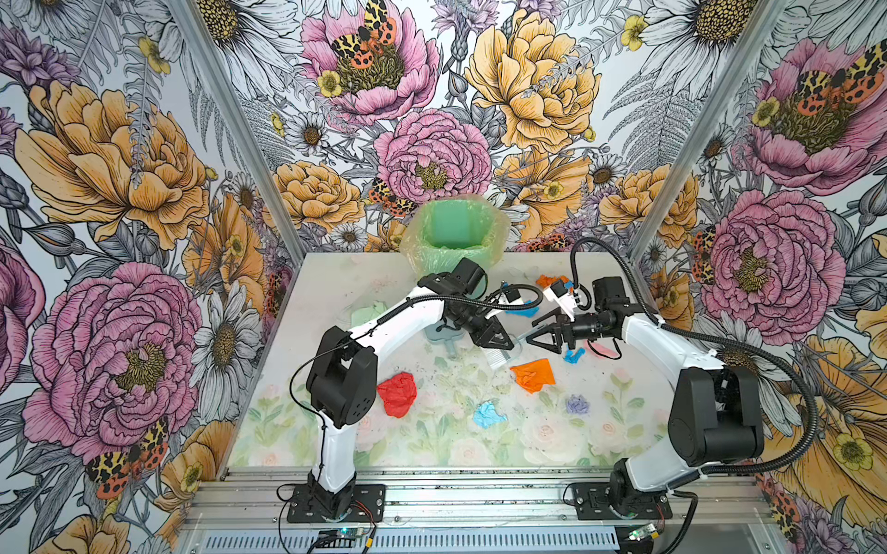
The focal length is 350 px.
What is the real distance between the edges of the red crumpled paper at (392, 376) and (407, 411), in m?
0.096
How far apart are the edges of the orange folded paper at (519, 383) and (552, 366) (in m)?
0.109
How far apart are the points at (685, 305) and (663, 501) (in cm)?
53.4
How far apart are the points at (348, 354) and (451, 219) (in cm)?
58.2
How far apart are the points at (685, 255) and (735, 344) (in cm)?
61.2
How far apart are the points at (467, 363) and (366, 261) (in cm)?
52.7
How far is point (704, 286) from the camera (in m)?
0.949
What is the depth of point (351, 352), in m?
0.544
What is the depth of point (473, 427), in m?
0.861
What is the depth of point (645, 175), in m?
1.044
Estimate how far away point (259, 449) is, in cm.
81.8
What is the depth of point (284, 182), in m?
1.041
